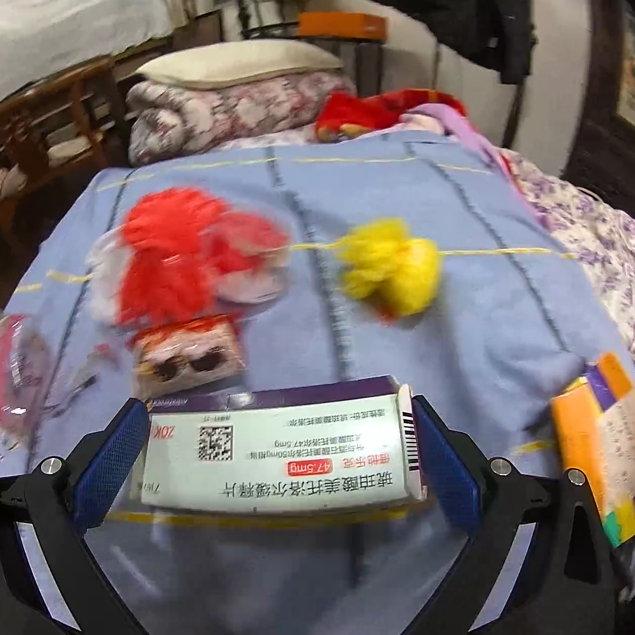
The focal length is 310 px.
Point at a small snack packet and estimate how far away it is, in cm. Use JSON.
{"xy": [186, 355], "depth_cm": 12.3}
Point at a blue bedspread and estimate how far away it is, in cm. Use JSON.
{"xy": [513, 327], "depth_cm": 14.1}
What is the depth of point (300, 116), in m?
0.879
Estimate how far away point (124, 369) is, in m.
0.149
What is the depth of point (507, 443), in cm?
9.7
